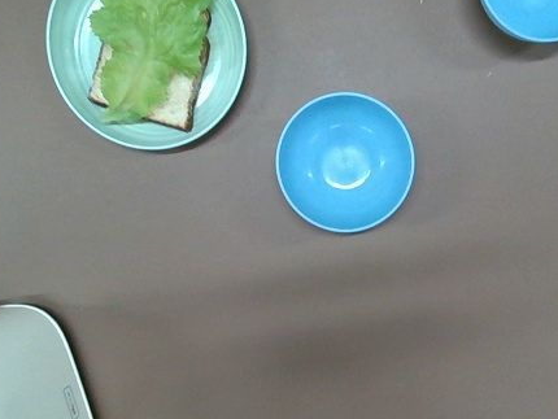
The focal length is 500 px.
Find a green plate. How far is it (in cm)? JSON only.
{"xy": [72, 46], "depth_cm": 50.9}
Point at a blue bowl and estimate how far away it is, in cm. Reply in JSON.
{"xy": [347, 149], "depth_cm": 52.4}
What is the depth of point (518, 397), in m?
0.584
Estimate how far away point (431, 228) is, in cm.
55.2
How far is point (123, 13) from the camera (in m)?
0.489
